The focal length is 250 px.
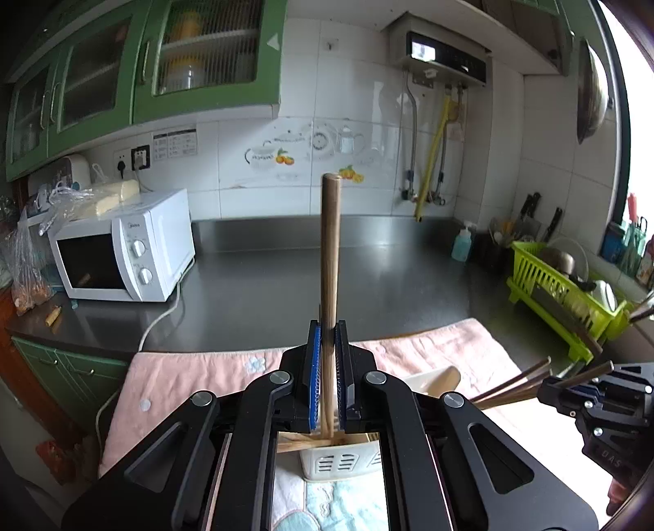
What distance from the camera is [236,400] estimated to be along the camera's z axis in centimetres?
7.0

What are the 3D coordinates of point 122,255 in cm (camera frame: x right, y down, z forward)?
(-49.9, -2.0, 45.7)

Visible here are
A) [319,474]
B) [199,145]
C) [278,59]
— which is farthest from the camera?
[199,145]

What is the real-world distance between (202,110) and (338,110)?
0.50m

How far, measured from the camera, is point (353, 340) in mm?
511

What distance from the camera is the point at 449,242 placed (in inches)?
40.71

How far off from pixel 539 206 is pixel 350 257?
33.02 inches

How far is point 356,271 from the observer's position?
79.6 centimetres

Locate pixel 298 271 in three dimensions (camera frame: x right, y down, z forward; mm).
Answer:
(-98, 23, 783)

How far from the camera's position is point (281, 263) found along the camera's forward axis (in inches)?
32.43

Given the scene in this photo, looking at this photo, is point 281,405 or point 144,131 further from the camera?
point 144,131

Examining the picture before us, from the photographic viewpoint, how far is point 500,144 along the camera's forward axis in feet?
2.50

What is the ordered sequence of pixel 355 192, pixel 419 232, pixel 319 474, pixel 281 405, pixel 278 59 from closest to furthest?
pixel 281 405 < pixel 319 474 < pixel 278 59 < pixel 355 192 < pixel 419 232

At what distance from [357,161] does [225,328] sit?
0.71 metres

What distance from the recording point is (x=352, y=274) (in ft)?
2.57

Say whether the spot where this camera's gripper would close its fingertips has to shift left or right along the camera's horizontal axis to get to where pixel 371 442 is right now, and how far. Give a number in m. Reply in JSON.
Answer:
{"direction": "right", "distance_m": 0.037}

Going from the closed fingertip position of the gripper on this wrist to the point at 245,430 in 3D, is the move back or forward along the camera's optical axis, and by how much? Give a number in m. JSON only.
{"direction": "back", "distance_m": 0.079}

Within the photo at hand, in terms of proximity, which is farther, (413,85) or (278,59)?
(413,85)

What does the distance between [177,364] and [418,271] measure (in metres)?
0.76

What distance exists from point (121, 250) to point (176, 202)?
237 mm

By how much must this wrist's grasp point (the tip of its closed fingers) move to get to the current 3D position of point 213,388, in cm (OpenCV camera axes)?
(-19.8, 17.7, 22.9)

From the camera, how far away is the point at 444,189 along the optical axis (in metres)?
0.96

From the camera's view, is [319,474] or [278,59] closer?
[319,474]

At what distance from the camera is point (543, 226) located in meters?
0.75

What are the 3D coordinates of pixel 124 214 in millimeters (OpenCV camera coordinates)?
(-492, -119, 447)

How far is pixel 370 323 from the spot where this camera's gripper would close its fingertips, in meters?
0.46
